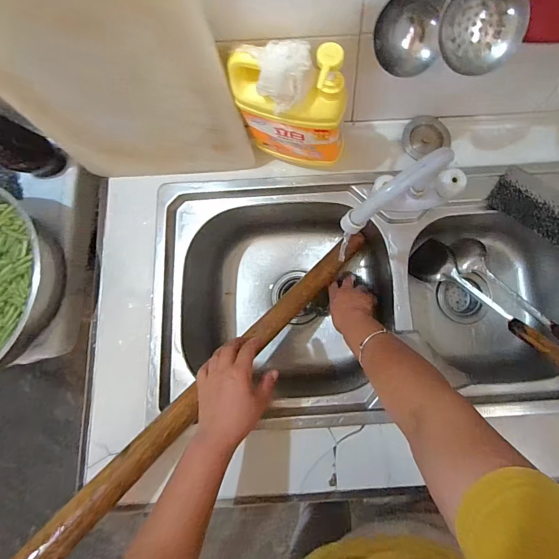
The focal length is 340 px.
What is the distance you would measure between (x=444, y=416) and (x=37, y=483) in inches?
69.40

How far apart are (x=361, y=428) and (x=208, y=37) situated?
1.819ft

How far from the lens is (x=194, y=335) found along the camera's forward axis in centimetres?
72.2

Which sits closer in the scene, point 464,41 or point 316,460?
point 464,41

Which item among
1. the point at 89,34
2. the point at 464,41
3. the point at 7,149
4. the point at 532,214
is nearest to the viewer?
the point at 464,41

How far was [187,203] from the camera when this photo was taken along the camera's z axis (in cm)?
61.9

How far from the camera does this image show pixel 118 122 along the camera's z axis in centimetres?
52.8

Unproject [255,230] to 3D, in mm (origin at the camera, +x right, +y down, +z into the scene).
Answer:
(-46, -111, 747)

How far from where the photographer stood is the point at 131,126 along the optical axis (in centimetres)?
53.4

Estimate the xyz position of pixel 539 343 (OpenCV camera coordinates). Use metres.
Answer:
(0.420, 0.103, 0.515)

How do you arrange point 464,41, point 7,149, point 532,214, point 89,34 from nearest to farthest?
point 464,41
point 89,34
point 532,214
point 7,149

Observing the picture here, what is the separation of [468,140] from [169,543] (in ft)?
2.19

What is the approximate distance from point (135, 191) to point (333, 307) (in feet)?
1.31

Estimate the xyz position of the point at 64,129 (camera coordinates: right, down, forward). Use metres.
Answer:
(-0.307, -0.224, 0.529)

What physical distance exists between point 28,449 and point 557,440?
5.857ft

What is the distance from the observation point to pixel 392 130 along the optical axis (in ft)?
1.83

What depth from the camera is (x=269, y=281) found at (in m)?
0.76

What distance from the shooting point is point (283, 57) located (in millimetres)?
349

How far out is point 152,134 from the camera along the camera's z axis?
55.1cm

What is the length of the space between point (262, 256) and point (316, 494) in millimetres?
428

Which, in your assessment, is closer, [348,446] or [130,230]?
[348,446]

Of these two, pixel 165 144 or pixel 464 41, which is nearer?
pixel 464 41

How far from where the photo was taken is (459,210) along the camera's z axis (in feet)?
1.81
